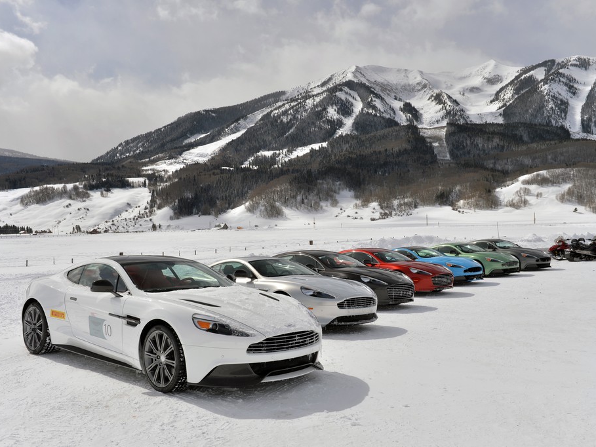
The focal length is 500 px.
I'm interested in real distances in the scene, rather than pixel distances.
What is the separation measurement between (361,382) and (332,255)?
6.74m

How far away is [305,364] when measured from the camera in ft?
17.9

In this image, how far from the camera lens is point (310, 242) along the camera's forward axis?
130 ft

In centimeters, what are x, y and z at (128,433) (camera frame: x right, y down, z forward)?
(-145, 180, 427)

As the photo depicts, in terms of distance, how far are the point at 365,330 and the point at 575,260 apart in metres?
18.0

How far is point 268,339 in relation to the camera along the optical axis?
5136 millimetres

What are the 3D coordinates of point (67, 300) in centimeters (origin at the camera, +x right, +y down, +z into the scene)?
(-305, 102, 662)

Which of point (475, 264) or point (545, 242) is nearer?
point (475, 264)

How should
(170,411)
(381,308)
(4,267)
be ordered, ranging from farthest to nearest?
(4,267), (381,308), (170,411)

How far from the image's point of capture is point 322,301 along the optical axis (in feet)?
27.1

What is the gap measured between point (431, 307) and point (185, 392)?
732 cm

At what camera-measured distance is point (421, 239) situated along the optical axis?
107 ft

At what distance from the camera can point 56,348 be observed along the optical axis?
7.13m

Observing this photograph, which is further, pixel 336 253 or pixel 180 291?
pixel 336 253

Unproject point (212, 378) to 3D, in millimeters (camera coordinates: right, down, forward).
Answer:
(-853, 1555, 4983)

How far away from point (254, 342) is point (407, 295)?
21.5ft

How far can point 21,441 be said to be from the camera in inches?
164

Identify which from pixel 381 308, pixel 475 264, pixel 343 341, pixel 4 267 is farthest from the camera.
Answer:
pixel 4 267

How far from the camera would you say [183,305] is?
541 centimetres

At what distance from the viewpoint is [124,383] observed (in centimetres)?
575

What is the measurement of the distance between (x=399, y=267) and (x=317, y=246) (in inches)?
990

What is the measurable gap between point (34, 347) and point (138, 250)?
1426 inches

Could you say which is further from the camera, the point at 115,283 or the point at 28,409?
the point at 115,283
